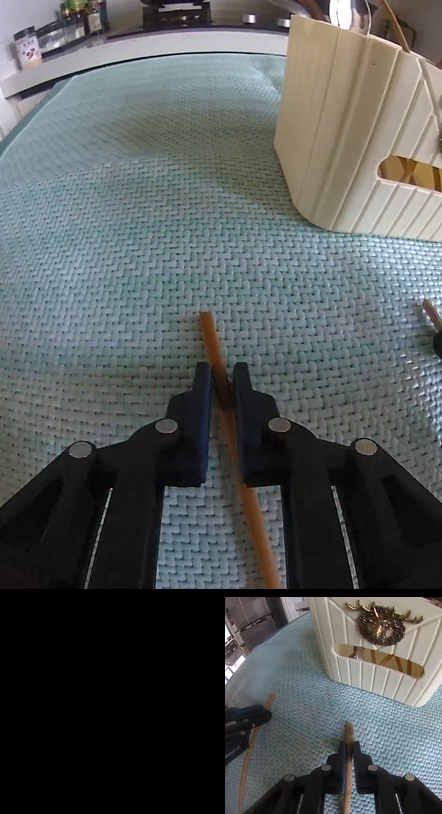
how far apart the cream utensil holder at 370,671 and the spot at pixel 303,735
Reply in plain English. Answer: Just about 4.1 in.
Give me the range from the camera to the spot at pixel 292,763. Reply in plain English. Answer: It's roughly 4.8 in from the lens.
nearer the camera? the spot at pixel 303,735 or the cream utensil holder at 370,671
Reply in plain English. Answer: The cream utensil holder at 370,671, by the look of it.
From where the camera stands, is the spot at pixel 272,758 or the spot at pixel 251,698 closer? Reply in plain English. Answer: It's the spot at pixel 272,758.
